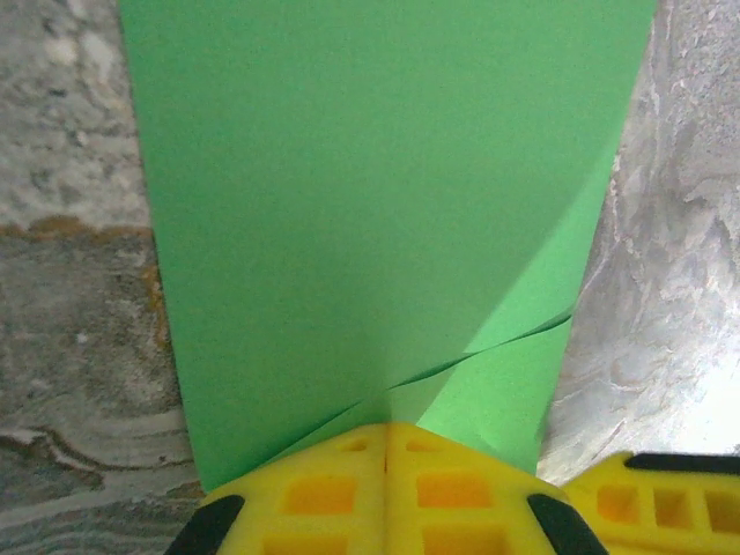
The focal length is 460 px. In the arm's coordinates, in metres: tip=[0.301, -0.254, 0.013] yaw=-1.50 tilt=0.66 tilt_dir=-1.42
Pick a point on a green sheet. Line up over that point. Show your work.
Green sheet: at (378, 174)
Spot straight below the gripper: (379, 446)
Error right in the image ≈ -0.001 m
Error up in the image ≈ 0.056 m
Image right, in the arm's axes = (cos(yaw), sin(yaw)) = (cos(-1.50), sin(-1.50)) = (0.071, -0.997)
Image up, in the arm's axes = (-sin(yaw), cos(yaw)) = (0.997, 0.071)
Move = error right · image right + error up · image up = -0.001 · (0.071, -0.997) + 0.056 · (0.997, 0.071) = (0.056, 0.005) m
Target = tip + move = (0.301, -0.254) + (0.056, 0.005) = (0.357, -0.249) m
Distance to move = √(0.056² + 0.005²) = 0.056 m
Lined up before the move (within 0.02 m)? 0.056 ≥ 0.02, so no
